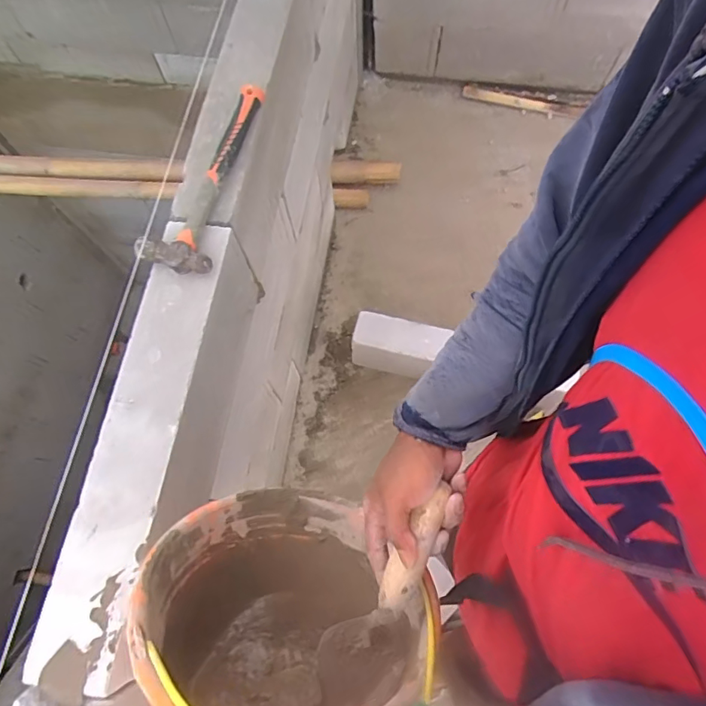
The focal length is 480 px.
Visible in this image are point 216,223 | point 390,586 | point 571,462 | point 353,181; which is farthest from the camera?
point 353,181

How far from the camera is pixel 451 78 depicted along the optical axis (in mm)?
1894

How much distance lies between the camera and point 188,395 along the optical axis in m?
0.658

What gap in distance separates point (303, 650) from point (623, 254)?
60.7cm

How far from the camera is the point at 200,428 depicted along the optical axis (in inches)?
28.81

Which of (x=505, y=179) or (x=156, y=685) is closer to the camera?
(x=156, y=685)

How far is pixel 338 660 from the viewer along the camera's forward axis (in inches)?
18.49

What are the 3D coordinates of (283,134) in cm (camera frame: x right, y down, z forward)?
(-13.7, -43.1, 94.7)

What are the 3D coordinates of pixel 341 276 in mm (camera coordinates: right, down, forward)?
(-40, -264, 1667)

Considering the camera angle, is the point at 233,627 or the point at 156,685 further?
the point at 233,627

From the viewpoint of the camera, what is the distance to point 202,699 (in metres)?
0.558

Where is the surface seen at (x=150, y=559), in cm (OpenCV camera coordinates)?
(-20.3, 20.6, 48.2)

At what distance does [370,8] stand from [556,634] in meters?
1.906

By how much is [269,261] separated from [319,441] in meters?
0.670

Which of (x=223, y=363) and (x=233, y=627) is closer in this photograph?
(x=233, y=627)

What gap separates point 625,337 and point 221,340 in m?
0.595

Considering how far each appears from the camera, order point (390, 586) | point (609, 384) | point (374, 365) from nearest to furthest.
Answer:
point (609, 384) < point (390, 586) < point (374, 365)

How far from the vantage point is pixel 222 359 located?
0.774 meters

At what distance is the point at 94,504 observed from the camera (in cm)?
59.6

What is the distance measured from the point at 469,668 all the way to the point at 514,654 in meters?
0.481

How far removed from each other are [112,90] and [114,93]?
0.208 ft

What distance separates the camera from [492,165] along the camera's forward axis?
71.06 inches

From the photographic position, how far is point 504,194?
1.749 m
